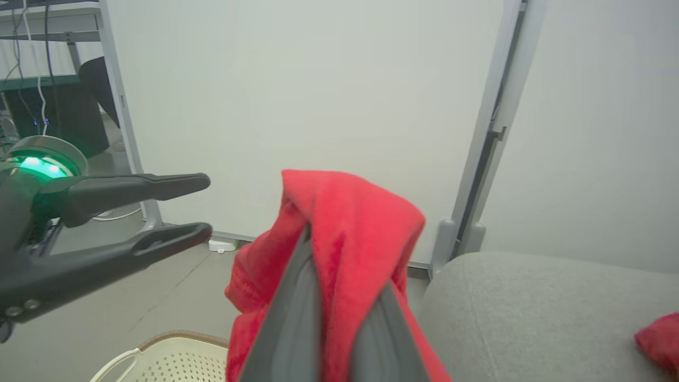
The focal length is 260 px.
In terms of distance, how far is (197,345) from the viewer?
1.527 feet

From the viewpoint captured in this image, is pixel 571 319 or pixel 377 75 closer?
pixel 571 319

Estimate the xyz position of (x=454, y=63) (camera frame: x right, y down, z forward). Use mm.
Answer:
(261, -279, 571)

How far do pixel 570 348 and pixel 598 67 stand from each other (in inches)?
23.01

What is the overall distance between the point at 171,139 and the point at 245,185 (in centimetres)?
26.6

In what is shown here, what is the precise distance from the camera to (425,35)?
55.9cm

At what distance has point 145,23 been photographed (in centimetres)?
65.5

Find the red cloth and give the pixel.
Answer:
(361, 227)

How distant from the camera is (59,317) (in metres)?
0.639

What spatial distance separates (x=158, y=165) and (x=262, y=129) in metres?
0.405

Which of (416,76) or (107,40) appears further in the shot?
(107,40)

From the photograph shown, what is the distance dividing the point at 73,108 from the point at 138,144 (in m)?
1.085

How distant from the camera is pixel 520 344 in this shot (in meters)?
0.271

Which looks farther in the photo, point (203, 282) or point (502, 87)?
point (203, 282)

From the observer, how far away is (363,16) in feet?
1.857

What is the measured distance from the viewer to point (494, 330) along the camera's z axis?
11.58 inches

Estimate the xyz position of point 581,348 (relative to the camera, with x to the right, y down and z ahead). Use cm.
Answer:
(25.3, 16.7, 25.3)

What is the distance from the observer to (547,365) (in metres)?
0.244
